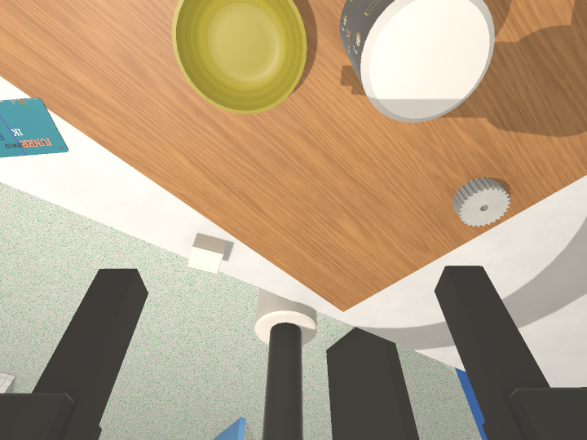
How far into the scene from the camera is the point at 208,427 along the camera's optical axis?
2.23 metres

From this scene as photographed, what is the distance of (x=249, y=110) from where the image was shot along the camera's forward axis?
0.952ft

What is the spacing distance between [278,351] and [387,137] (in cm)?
29.5

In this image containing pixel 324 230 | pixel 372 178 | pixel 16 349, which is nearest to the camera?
pixel 372 178

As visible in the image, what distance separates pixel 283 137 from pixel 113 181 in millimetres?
186

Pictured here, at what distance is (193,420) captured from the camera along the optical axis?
2.16 metres

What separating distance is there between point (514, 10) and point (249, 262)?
35.4cm

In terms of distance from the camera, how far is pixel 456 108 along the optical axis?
30.9cm

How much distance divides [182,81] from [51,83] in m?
0.12

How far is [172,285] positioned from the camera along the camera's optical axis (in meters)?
1.38

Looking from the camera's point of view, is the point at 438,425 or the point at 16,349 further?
the point at 438,425

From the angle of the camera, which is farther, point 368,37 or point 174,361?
point 174,361

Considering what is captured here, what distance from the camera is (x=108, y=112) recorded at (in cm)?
31.4

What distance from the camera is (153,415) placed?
2.13 m

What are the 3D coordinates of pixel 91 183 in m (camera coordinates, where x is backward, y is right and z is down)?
(-0.362, -0.214, -0.038)

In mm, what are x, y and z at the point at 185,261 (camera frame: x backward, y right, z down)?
(-1292, -408, 155)

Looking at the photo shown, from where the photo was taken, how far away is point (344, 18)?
243 mm
